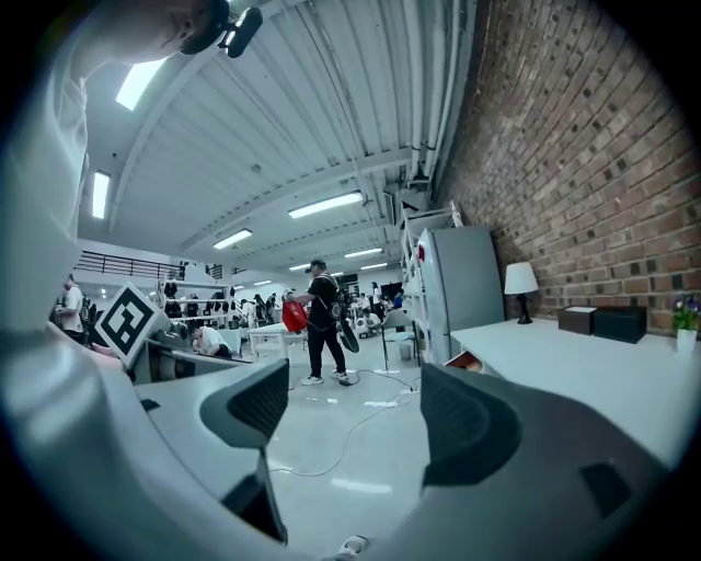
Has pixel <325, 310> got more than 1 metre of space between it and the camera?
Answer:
yes
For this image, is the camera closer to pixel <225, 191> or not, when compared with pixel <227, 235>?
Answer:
yes
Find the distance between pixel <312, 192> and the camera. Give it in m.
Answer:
2.61 metres
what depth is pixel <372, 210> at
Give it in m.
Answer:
3.51 metres
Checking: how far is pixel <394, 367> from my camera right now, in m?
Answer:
2.21 metres
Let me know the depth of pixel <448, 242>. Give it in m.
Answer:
1.18 metres
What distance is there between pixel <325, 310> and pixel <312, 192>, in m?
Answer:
2.03 metres
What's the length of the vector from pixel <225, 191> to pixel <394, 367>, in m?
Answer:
3.80 metres
